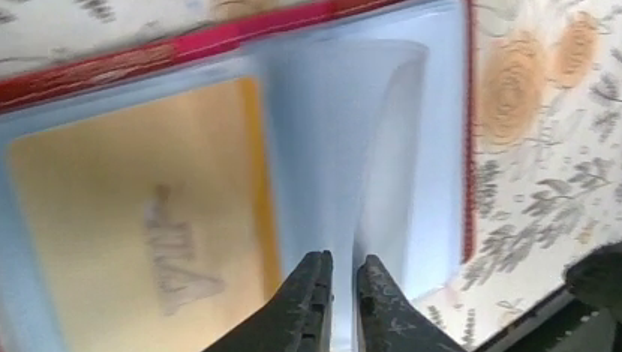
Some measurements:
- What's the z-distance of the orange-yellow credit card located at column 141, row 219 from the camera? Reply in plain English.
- The photo places the orange-yellow credit card located at column 141, row 219 at a depth of 14.7 centimetres.
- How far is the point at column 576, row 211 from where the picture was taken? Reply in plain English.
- Seen from the camera, the point at column 576, row 211 lies at a depth of 28.7 centimetres.
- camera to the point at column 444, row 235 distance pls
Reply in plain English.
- The point at column 444, row 235 is at a depth of 22.2 centimetres.
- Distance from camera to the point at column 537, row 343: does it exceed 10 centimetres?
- Yes.
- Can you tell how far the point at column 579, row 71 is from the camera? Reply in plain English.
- The depth of the point at column 579, row 71 is 25.3 centimetres.
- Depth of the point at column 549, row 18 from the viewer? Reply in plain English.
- From where the picture was taken, the point at column 549, row 18 is about 22.9 centimetres away.
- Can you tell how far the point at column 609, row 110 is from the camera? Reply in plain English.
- The point at column 609, row 110 sits 27.9 centimetres from the camera.
